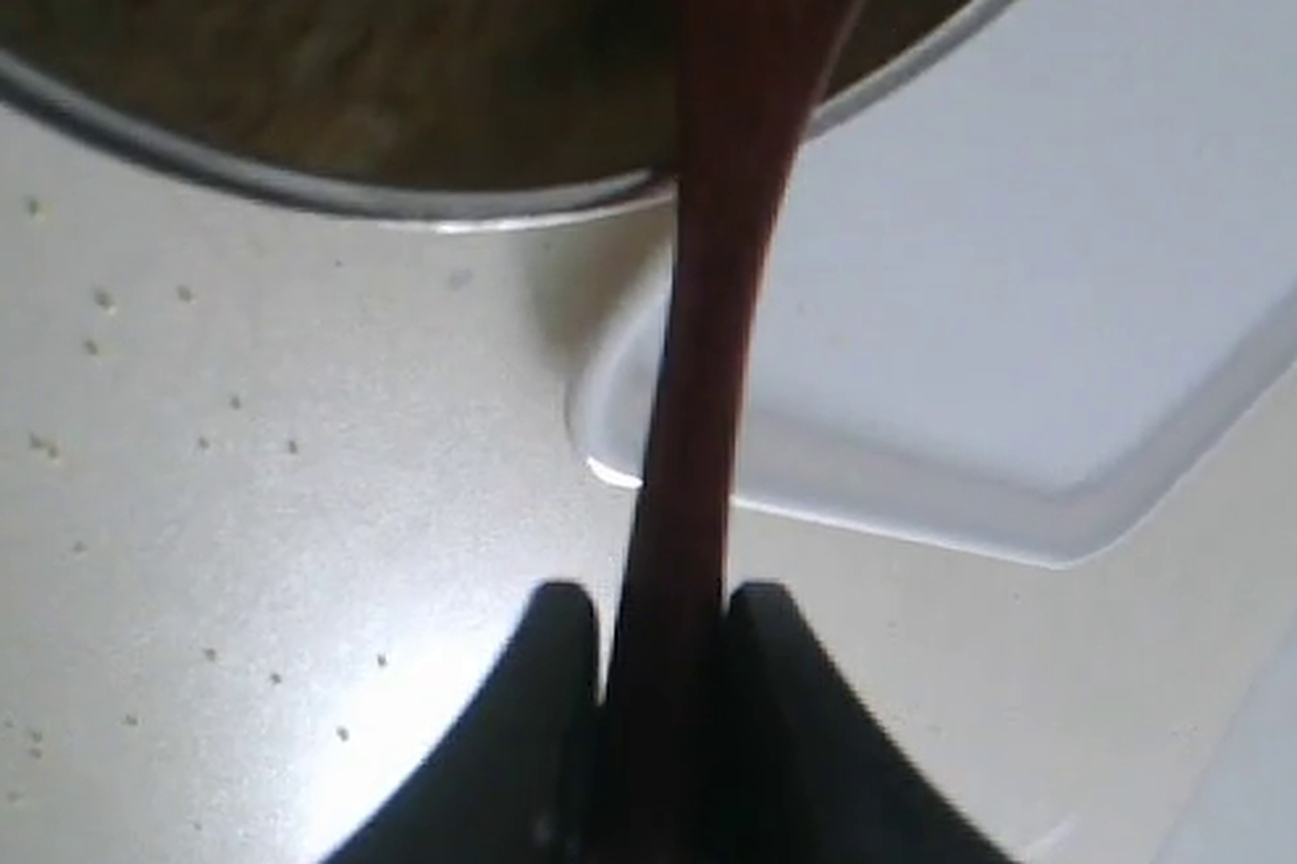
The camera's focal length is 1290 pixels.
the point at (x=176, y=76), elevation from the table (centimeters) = 6.0
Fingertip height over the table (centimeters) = 9.4
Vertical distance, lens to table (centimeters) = 14.7
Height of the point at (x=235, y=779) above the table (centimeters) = 0.0
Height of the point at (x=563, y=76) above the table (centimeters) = 5.3
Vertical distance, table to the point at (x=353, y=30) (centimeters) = 4.7
